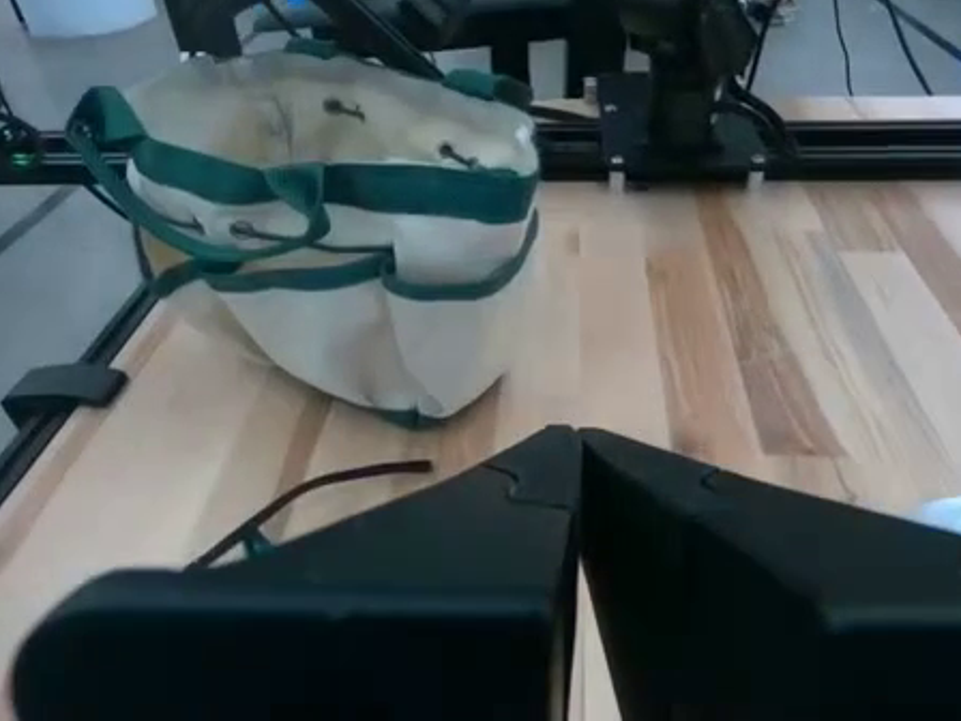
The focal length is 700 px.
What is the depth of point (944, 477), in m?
0.32
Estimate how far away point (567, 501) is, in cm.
6.7
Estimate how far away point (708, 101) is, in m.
0.54
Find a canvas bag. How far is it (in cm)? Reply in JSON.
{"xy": [322, 194], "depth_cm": 27.3}
